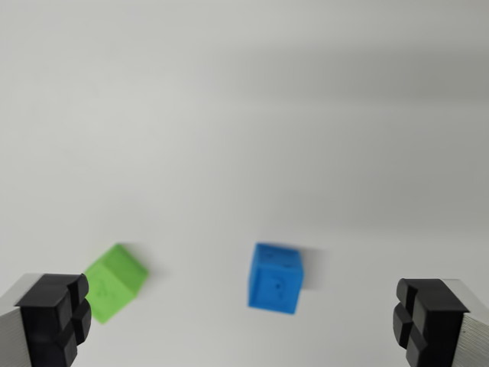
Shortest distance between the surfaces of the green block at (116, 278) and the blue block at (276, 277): 12.2 cm
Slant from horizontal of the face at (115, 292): 4 deg
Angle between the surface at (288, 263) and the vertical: 0 deg
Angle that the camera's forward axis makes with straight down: 16 deg
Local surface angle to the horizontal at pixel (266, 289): 3 deg
